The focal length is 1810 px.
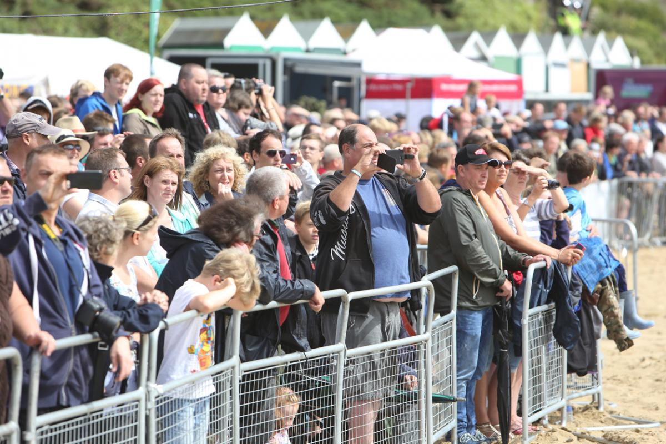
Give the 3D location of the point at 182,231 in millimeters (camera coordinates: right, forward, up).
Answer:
(-854, 10273, -55)

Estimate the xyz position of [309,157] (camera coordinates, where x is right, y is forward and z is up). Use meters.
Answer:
(-0.19, 15.23, 0.55)

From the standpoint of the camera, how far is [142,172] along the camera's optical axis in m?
10.0

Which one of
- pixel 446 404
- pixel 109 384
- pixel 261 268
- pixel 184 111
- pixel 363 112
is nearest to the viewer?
pixel 109 384

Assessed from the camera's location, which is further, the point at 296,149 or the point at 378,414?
the point at 296,149

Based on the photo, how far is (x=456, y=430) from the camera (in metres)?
11.3

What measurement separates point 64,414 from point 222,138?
6.78 metres

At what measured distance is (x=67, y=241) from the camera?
22.8 ft

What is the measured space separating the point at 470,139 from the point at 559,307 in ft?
15.1

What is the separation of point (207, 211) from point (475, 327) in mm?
3380

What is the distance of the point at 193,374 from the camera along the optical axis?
24.9 feet

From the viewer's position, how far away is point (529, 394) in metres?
12.3

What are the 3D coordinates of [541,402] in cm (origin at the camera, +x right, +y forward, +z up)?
(146, 1263, -126)

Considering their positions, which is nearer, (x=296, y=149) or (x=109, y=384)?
(x=109, y=384)

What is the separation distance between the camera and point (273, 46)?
37.9m

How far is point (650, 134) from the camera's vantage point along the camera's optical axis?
3603 cm

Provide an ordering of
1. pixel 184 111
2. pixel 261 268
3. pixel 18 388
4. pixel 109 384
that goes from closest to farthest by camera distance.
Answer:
1. pixel 18 388
2. pixel 109 384
3. pixel 261 268
4. pixel 184 111

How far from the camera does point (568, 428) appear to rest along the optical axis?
43.3 ft

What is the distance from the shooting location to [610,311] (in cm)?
1326

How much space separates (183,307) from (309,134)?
7983mm

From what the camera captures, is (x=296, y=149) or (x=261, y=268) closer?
(x=261, y=268)

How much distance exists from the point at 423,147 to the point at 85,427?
11648mm

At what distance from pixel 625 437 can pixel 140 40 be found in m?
42.7
